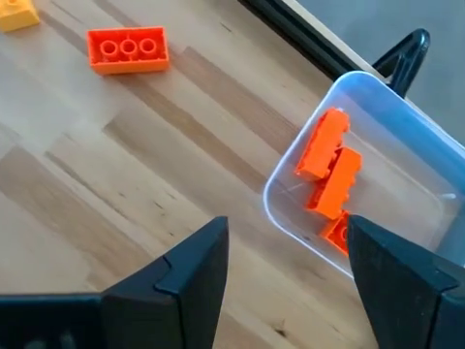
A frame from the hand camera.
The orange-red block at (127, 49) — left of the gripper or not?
Yes
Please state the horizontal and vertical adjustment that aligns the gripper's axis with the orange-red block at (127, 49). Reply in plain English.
Go 5.1 inches to the left and 2.5 inches up.
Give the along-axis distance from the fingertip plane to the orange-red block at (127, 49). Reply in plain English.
About 7.8 inches, forward only.
